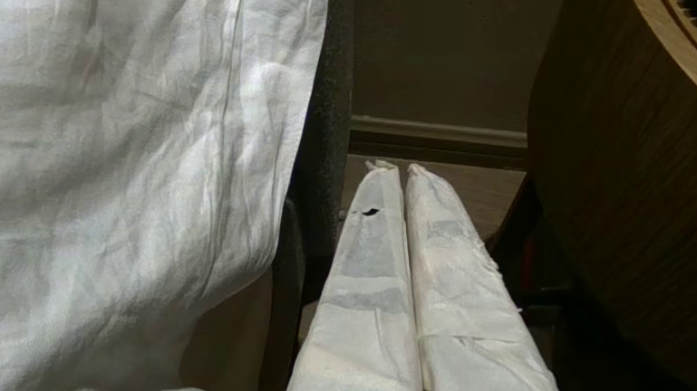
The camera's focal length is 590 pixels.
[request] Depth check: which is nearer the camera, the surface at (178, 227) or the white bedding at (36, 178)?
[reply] The white bedding at (36, 178)
